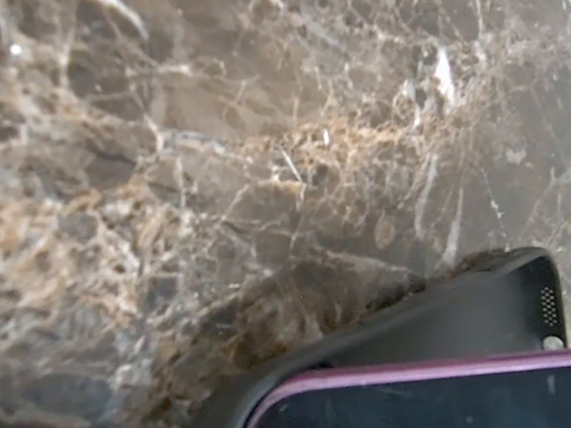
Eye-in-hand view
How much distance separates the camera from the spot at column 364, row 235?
14.0 cm.
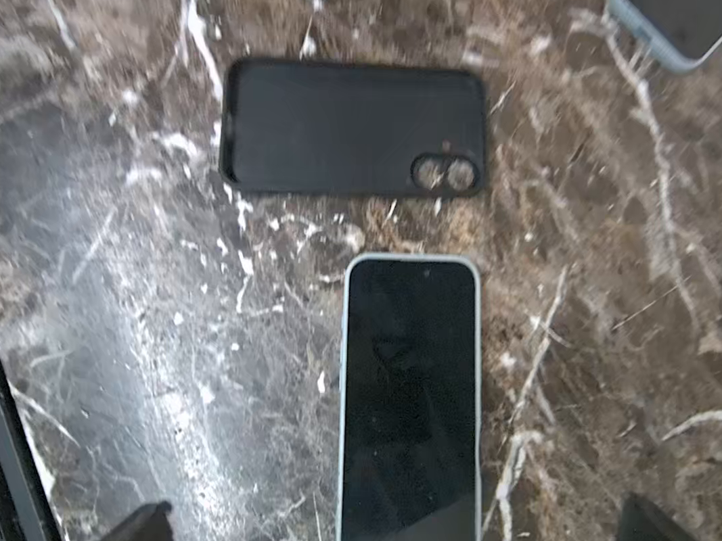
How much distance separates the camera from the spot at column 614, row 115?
27.0 cm.
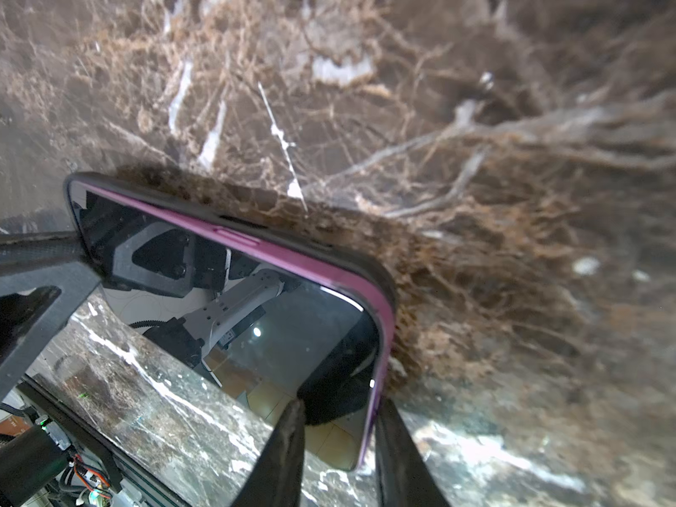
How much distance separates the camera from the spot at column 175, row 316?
11.8 cm.
